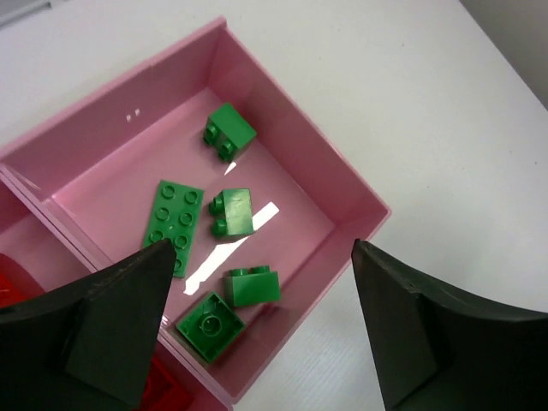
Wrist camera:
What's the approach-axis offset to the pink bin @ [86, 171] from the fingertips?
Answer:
3.3 inches.
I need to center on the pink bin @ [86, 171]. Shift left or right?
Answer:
Left.
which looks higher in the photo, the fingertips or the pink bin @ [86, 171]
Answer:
The pink bin @ [86, 171].
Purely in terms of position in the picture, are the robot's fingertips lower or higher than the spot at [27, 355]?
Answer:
Higher.
